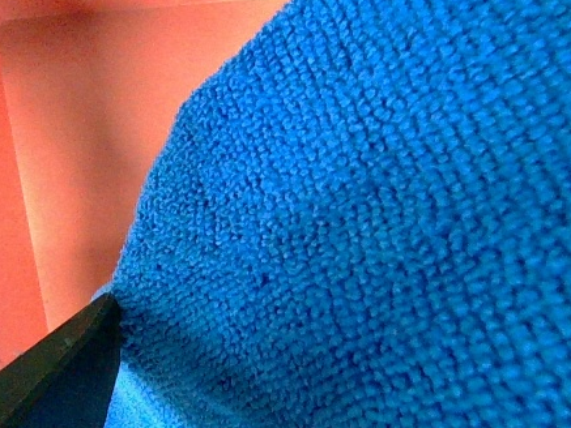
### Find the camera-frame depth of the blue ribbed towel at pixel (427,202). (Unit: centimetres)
6.4

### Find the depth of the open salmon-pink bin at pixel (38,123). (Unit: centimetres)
29.7

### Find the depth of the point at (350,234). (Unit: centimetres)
6.9

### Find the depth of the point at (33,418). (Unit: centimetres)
7.2

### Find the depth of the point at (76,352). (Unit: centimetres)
8.0

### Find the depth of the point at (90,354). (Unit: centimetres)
8.3

